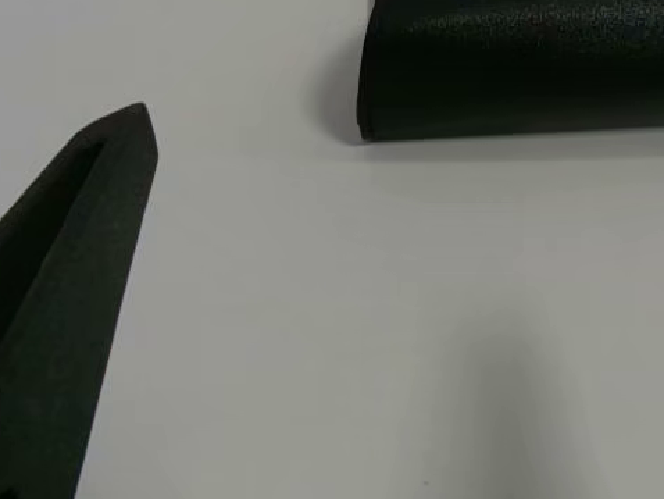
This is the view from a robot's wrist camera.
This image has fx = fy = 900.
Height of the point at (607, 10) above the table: 35 mm
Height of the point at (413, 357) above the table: 0 mm
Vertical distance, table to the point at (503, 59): 27 mm
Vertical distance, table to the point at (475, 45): 30 mm
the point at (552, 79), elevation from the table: 22 mm
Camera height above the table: 170 mm
